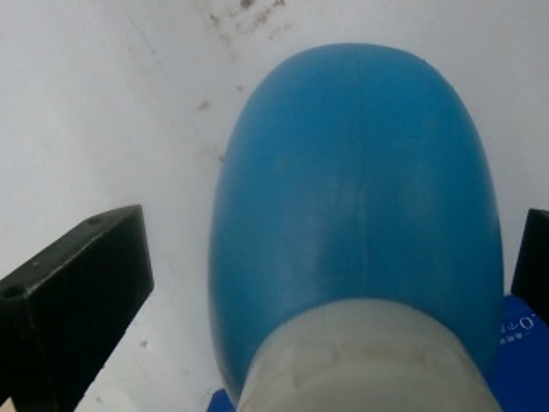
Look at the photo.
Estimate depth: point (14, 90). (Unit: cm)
It's about 22.3 centimetres away.
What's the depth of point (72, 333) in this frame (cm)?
It's 6.8 centimetres away.
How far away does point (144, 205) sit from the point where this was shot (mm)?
That's 237 millimetres.
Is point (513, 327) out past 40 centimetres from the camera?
no
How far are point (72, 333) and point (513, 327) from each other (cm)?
Around 22.2 centimetres, point to point.
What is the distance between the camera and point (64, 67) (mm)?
Depth: 216 millimetres.
